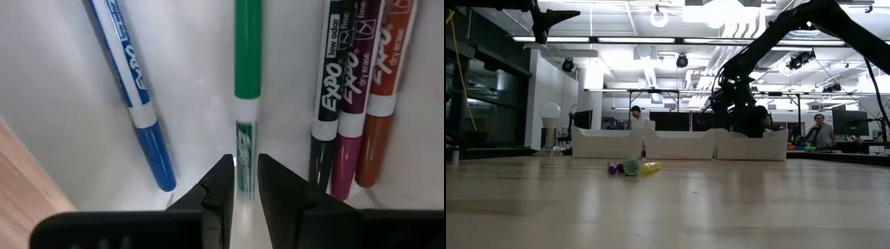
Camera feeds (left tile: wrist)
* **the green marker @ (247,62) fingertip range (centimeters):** 4.8
